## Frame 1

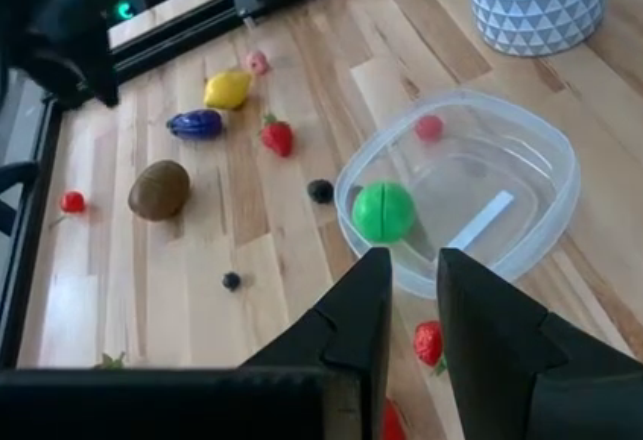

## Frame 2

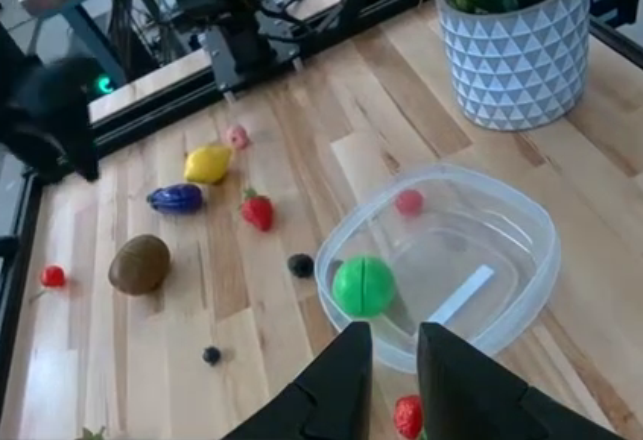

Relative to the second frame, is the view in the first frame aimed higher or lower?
lower
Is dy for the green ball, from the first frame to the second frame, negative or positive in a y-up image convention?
negative
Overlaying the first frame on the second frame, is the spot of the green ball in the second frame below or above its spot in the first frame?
below
